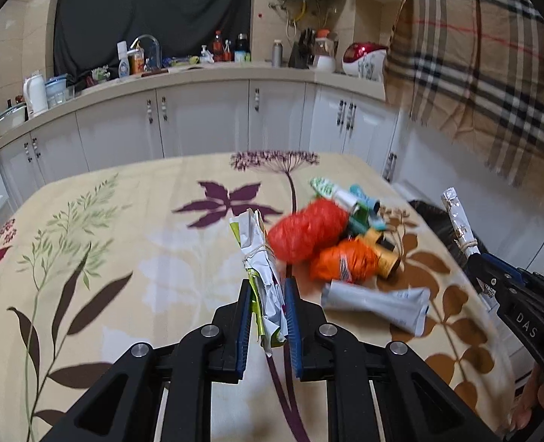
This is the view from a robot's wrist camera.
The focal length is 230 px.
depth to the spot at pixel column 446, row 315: 17 centimeters
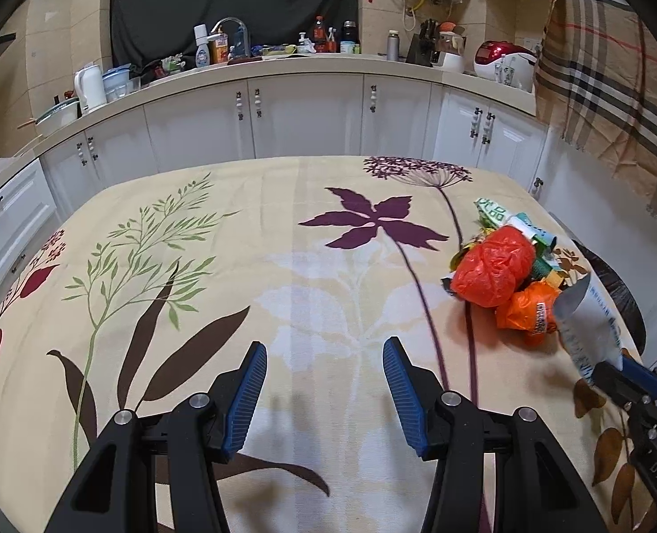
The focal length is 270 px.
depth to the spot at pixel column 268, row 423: 12 centimeters
